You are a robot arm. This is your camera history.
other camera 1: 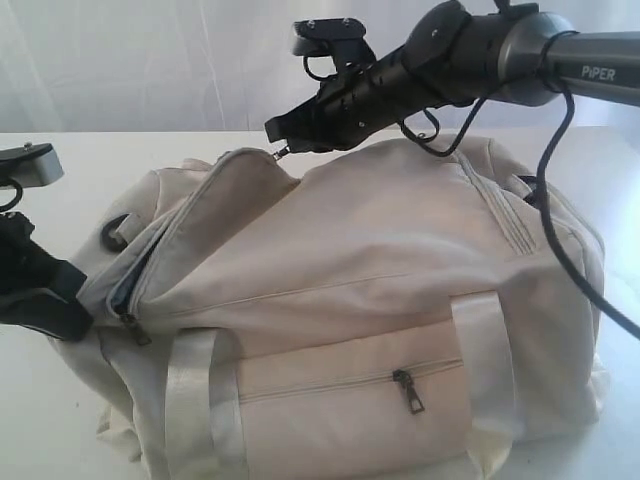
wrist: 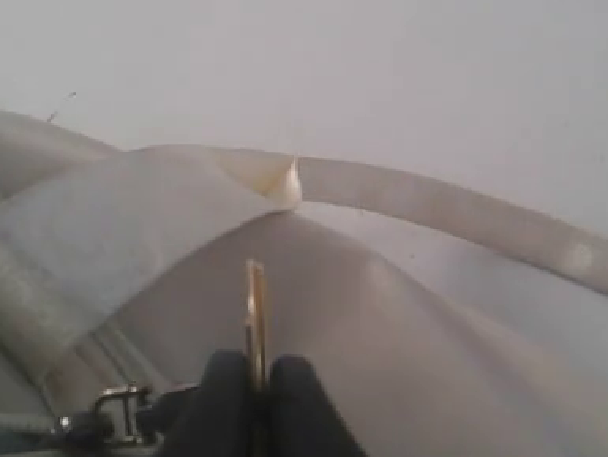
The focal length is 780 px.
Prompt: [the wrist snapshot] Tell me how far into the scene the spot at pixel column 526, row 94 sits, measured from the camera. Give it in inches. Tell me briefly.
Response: Close to 12.5 inches.

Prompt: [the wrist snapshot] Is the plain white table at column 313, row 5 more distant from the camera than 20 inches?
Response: Nope.

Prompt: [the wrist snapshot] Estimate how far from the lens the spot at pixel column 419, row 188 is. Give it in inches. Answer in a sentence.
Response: It's 12.0 inches away.

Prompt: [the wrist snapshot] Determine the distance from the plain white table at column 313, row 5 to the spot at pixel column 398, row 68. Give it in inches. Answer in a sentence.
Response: That's roughly 2.2 inches.

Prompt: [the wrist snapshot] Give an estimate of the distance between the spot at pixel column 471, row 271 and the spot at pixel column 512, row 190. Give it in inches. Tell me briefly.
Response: About 1.4 inches, straight-line.

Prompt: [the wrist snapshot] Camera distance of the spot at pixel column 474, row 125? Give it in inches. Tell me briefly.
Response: Close to 12.3 inches.

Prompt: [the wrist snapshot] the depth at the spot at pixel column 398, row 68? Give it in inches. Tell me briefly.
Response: Around 13.1 inches.

